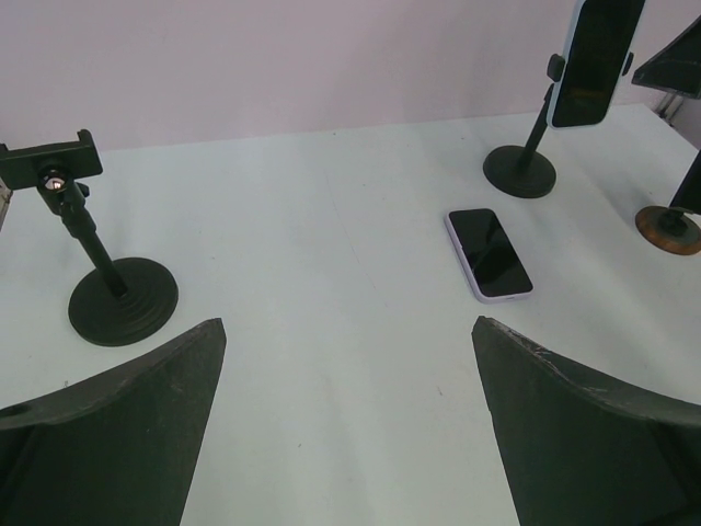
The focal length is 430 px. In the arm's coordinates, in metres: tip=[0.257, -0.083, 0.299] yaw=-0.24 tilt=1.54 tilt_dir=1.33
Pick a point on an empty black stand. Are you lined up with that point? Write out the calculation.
Empty black stand: at (49, 164)
Spot straight below the gripper: (332, 488)
Error right in the picture ≈ -0.244 m
Error up in the picture ≈ 0.205 m
Picture right, in the arm's axes = (cos(yaw), sin(yaw)) = (cos(-0.24), sin(-0.24)) = (0.971, -0.238)
Picture up, in the arm's axes = (-sin(yaw), cos(yaw)) = (0.238, 0.971)
Move = error right × picture right + error up × picture up = -0.244 × (0.971, -0.238) + 0.205 × (0.238, 0.971) = (-0.188, 0.257) m
Goal = tip + move = (0.257, -0.083) + (-0.188, 0.257) = (0.069, 0.174) m
Length of the move = √((-0.188)² + 0.257²) = 0.318 m
Lined up (within 0.02 m)? 0.318 ≥ 0.02, so no
